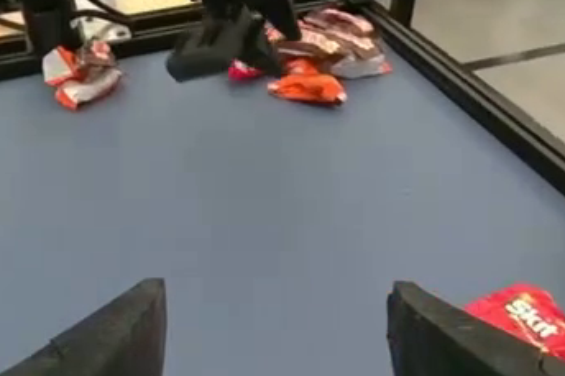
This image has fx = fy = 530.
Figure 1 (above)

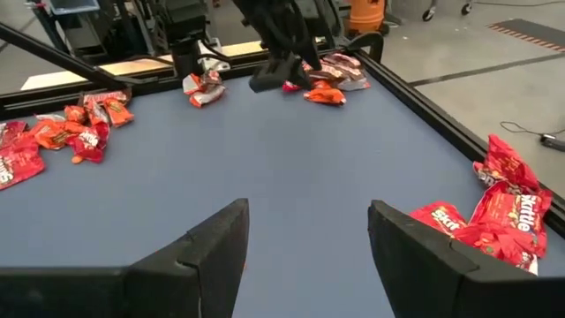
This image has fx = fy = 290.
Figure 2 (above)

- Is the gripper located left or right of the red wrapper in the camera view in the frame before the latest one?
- left
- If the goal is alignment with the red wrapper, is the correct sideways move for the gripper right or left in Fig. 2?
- right
